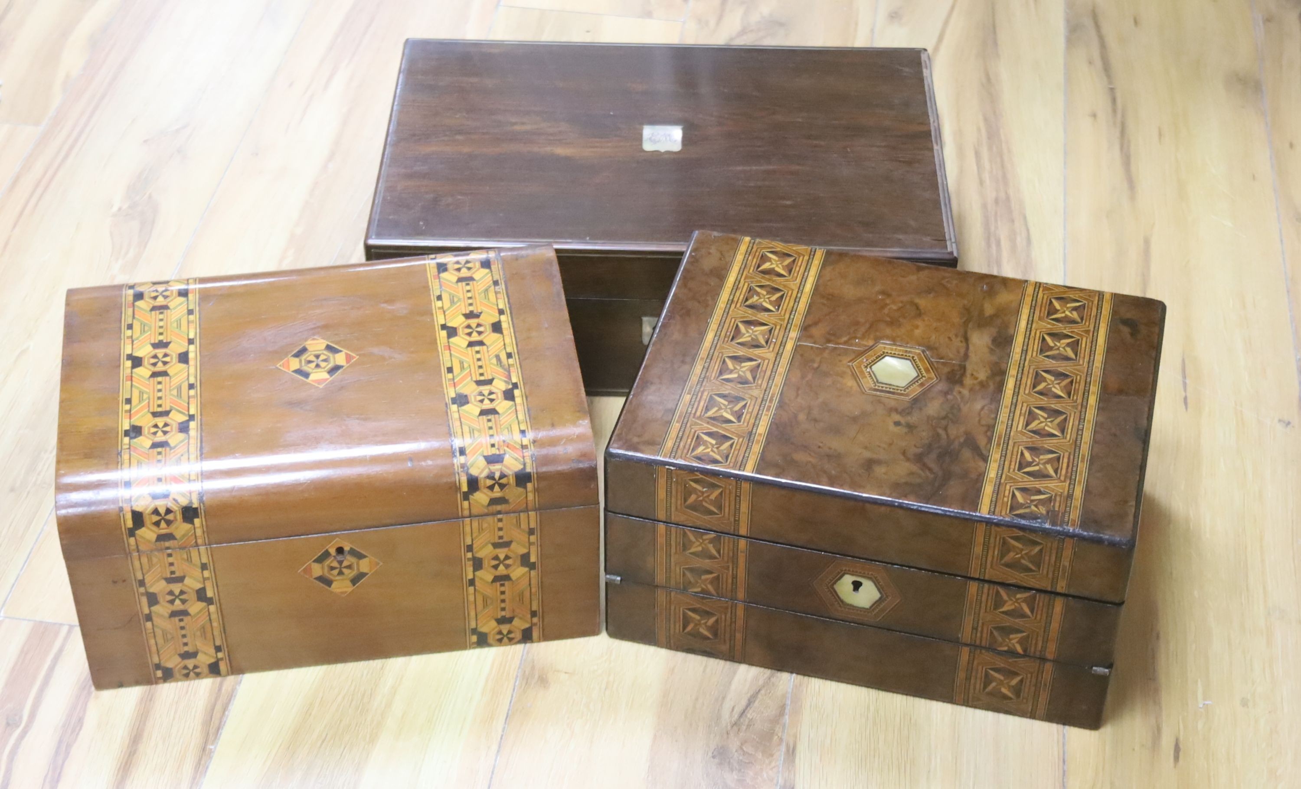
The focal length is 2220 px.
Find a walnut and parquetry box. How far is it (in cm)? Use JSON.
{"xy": [884, 474], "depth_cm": 123.1}
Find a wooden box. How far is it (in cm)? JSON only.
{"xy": [657, 165], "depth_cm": 146.4}
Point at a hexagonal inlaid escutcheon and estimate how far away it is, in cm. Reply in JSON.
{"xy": [894, 371], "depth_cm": 128.9}
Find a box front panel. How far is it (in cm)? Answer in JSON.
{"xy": [350, 597], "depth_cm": 129.2}
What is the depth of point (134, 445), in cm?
125.3
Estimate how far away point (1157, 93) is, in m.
1.754
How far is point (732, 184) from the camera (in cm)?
145.3
